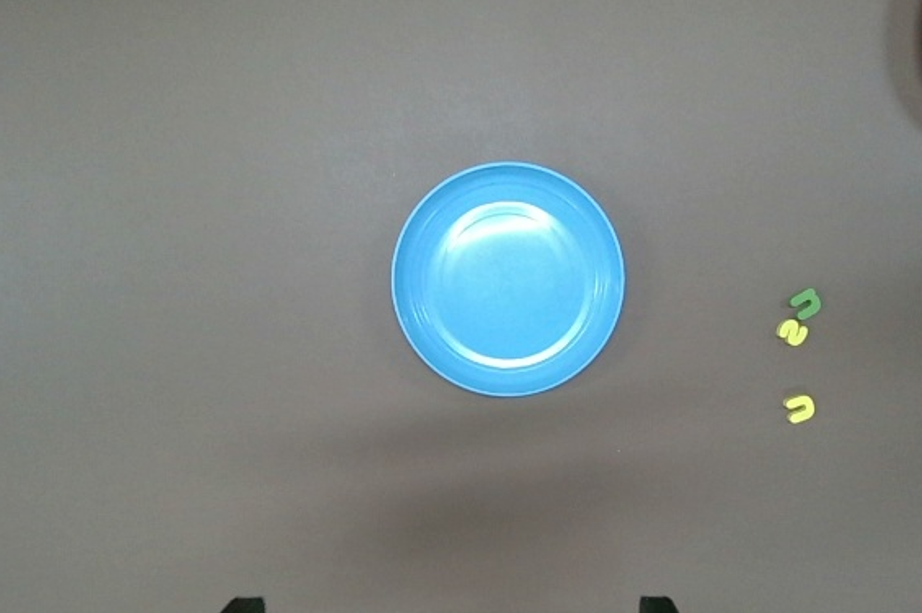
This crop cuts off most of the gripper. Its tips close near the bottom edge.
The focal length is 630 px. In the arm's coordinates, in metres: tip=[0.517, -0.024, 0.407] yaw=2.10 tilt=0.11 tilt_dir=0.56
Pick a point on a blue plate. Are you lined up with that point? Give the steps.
Blue plate: pixel (509, 260)
Where the gripper would land: (481, 354)
Error right in the image ≈ 0.026 m
Error up in the image ≈ 0.082 m
Image right, in the arm's axes = (cos(yaw), sin(yaw)) = (cos(2.10), sin(2.10)) = (-0.505, 0.863)
Image up, in the arm's axes = (-sin(yaw), cos(yaw)) = (-0.863, -0.505)
Move = error right × image right + error up × image up = 0.026 × (-0.505, 0.863) + 0.082 × (-0.863, -0.505) = (-0.084, -0.019) m
Goal = tip + move = (0.517, -0.024) + (-0.084, -0.019) = (0.433, -0.043) m
Length of the move = √((-0.084)² + (-0.019)²) = 0.086 m
Lined up (within 0.02 m)? 0.086 ≥ 0.02, so no
